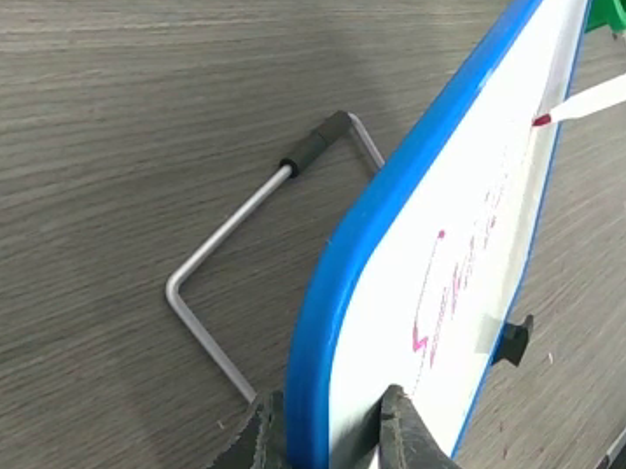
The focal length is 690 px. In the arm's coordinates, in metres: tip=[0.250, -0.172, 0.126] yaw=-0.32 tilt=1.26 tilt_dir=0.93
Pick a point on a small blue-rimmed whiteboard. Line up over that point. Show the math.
Small blue-rimmed whiteboard: pixel (418, 277)
Where the gripper would land: (87, 440)
Offset right in the image: about 0.003 m
Offset up in the image: about 0.025 m
Image right, in the arm's axes = (cos(yaw), sin(yaw)) = (cos(-0.32), sin(-0.32)) = (0.949, -0.315)
Image up, in the arm's axes = (-sin(yaw), cos(yaw)) = (0.315, 0.949)
Move = offset right * image right + offset up * image up = 0.003 * (0.949, -0.315) + 0.025 * (0.315, 0.949) = (0.011, 0.023) m
Target = tip + move = (0.250, -0.172) + (0.011, 0.023) = (0.261, -0.149) m
Distance to move = sqrt(0.011^2 + 0.023^2) = 0.025 m
Lined up already (within 0.02 m)? 0.025 >= 0.02, so no
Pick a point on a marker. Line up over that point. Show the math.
Marker: pixel (581, 102)
Where the gripper would land: (87, 440)
Offset right in the image: about 0.110 m
Offset up in the image: about 0.119 m
Image right, in the arm's axes = (cos(yaw), sin(yaw)) = (cos(-0.32), sin(-0.32)) = (0.949, -0.315)
Image up, in the arm's axes = (-sin(yaw), cos(yaw)) = (0.315, 0.949)
Move = offset right * image right + offset up * image up = 0.110 * (0.949, -0.315) + 0.119 * (0.315, 0.949) = (0.142, 0.078) m
Target = tip + move = (0.250, -0.172) + (0.142, 0.078) = (0.392, -0.094) m
Distance to move = sqrt(0.142^2 + 0.078^2) = 0.162 m
Lined up already (within 0.02 m)? 0.162 >= 0.02, so no
